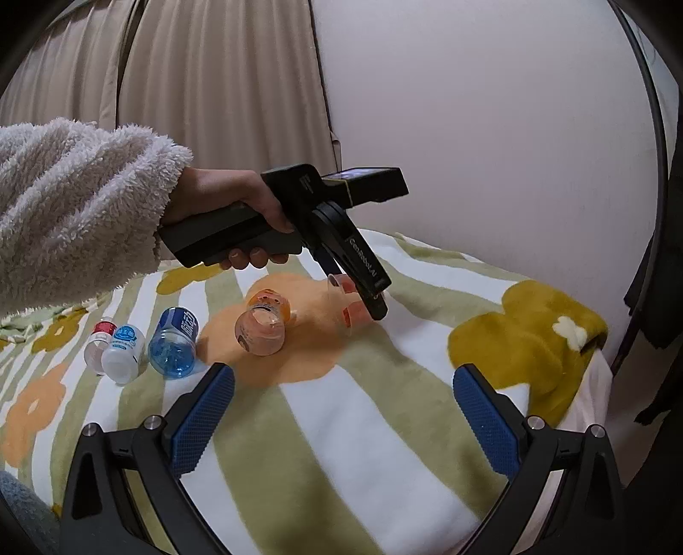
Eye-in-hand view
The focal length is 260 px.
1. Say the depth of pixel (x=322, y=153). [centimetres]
~108.0 centimetres.
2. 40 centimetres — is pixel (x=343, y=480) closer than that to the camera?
Yes.
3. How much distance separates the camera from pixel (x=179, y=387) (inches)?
~10.2 inches.
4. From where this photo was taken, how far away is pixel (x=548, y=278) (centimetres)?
~43.7 centimetres.
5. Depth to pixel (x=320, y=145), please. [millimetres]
~1064 millimetres.
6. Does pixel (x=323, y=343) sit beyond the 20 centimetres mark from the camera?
Yes.
